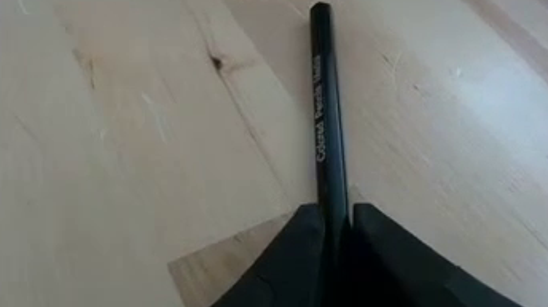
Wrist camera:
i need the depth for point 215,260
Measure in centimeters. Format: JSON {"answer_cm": 8.7}
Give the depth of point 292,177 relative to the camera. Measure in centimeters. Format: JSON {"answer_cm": 9.6}
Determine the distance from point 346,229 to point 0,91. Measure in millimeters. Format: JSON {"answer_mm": 70}
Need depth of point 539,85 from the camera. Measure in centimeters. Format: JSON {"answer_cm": 11.9}
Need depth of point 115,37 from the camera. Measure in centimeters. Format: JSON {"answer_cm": 11.0}
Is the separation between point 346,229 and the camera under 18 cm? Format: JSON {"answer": true}
